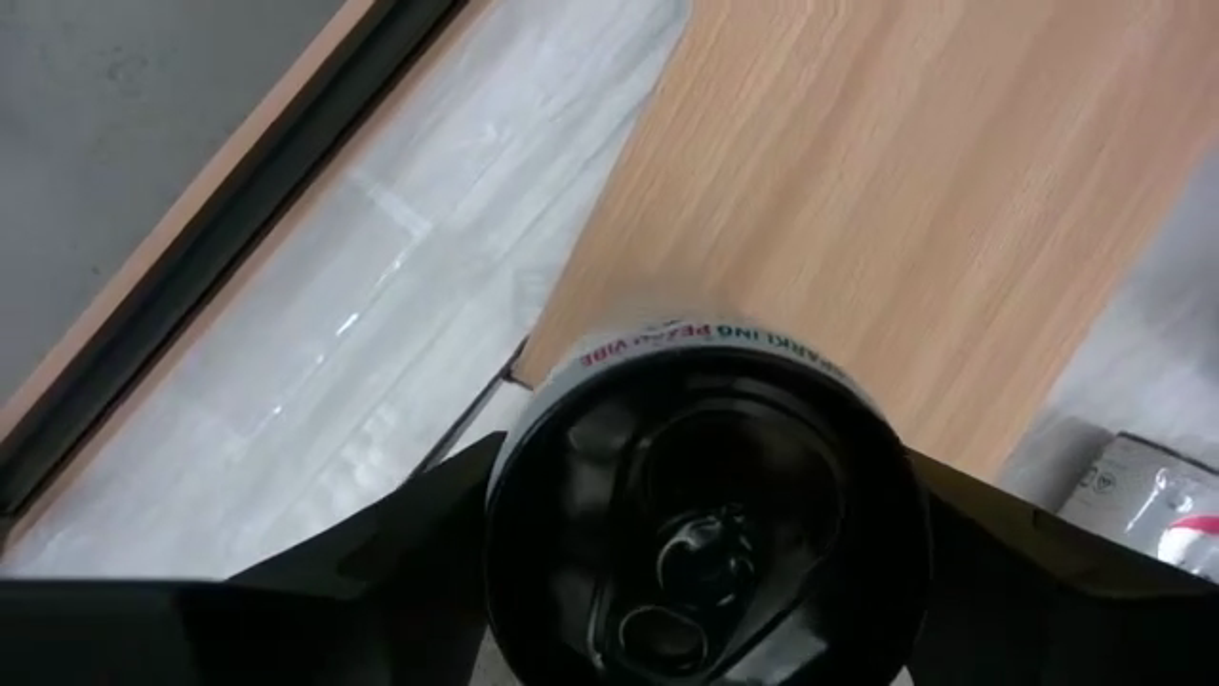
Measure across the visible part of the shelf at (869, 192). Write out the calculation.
True size ≈ 20.2 cm
Edges: (628, 144), (1141, 247)
Size in pixels = √((1141 − 628)² + (247 − 144)²) = 523 px
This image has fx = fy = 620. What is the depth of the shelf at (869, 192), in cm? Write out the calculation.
Depth = focal length × true size ÷ size in pixels = 620 × 20.2 ÷ 523 = 23.9 cm
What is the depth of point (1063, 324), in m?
0.24
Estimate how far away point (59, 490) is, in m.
0.30
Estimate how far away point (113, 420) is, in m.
0.29
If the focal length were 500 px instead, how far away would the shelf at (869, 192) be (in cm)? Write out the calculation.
Depth = focal length × true size ÷ size in pixels = 500 × 20.2 ÷ 523 = 19.3 cm
